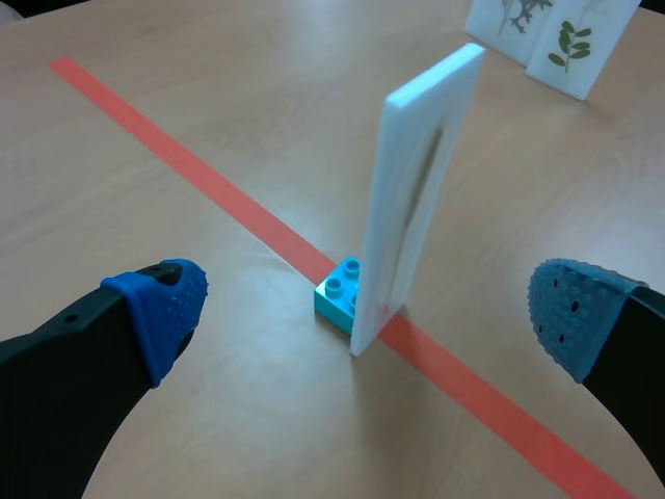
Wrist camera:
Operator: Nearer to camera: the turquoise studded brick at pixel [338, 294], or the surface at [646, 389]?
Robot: The surface at [646, 389].
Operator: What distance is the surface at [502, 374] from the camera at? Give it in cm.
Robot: ~21.7 centimeters.
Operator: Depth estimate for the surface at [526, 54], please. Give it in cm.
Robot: ~39.3 centimeters.
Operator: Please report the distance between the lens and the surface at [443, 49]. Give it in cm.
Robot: ~41.0 centimeters.
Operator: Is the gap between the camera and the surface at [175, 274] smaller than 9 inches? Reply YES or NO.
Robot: YES.
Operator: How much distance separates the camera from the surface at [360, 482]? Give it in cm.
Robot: ~18.5 centimeters.
